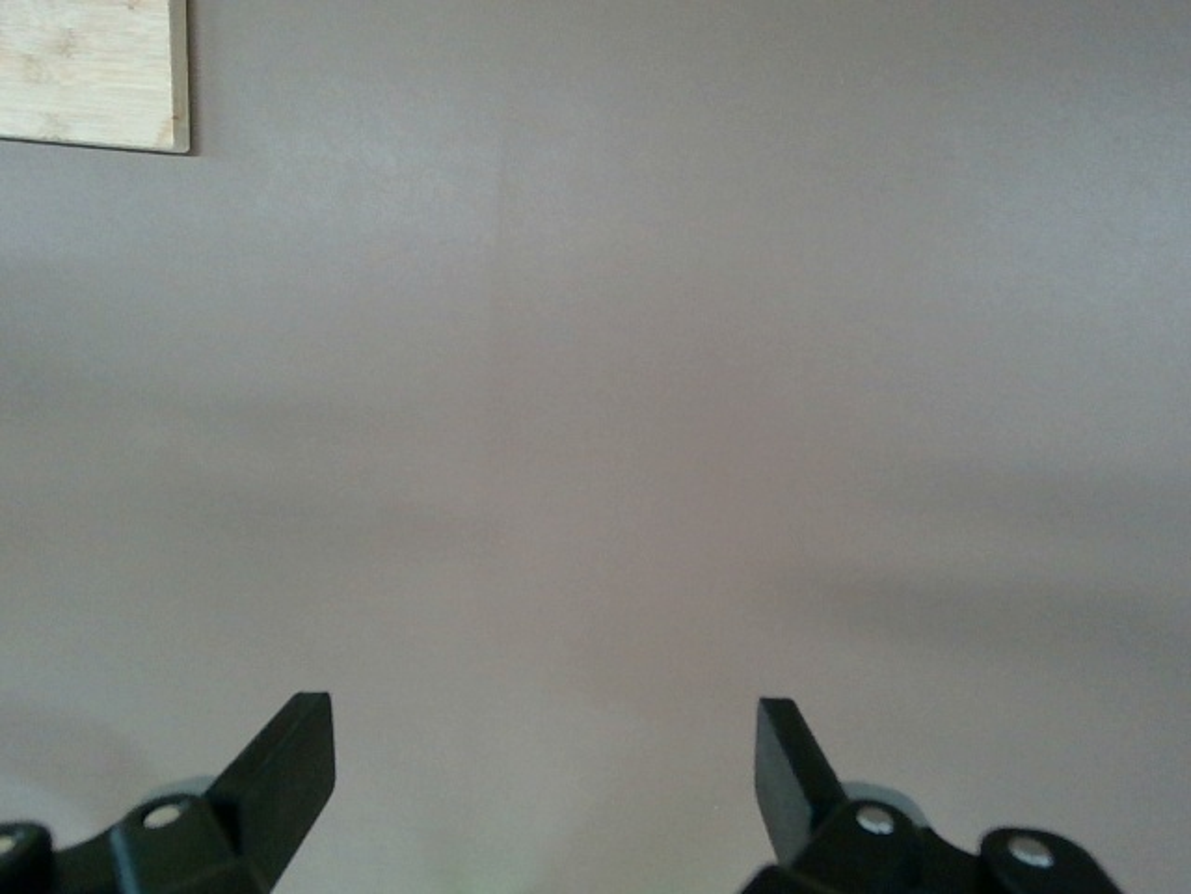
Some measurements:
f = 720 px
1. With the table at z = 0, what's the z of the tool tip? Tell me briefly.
The fingertips are 0.363 m off the table.
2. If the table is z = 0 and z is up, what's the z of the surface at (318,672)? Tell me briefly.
Measured up from the table, the surface at (318,672) is at 0.000 m.
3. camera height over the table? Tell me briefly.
The camera is 0.507 m above the table.
